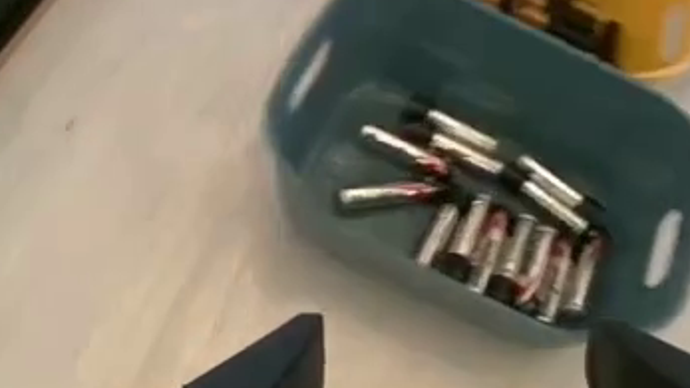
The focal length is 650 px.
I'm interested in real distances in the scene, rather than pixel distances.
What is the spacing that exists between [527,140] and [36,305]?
0.679 ft

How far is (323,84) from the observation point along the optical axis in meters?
0.259

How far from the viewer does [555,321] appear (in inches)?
9.69

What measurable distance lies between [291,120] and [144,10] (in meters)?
0.108

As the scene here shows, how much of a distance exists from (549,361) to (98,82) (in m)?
0.218

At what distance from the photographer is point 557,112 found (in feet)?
0.881

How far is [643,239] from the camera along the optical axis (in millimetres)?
250

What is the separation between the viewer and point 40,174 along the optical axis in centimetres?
25.5

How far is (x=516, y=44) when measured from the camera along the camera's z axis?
0.834ft

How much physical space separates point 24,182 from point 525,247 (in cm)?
19.8

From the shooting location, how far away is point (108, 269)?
24.2 centimetres

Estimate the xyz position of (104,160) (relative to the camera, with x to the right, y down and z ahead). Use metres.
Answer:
(-0.095, -0.013, 0.262)

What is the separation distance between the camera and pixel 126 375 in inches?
8.89

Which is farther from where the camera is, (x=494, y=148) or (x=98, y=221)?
(x=494, y=148)

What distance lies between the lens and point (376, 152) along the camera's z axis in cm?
27.6

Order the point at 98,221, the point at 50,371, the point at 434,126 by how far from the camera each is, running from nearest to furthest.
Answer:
1. the point at 50,371
2. the point at 98,221
3. the point at 434,126

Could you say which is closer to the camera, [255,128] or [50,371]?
[50,371]

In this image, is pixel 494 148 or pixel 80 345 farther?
pixel 494 148

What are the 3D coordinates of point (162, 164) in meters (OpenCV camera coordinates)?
(-0.073, -0.012, 0.264)

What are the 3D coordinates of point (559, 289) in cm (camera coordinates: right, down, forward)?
(8.7, 3.8, 25.3)

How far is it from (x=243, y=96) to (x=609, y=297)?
17.5 centimetres

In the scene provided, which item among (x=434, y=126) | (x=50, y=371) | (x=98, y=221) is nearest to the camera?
(x=50, y=371)

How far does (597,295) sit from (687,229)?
0.046 m
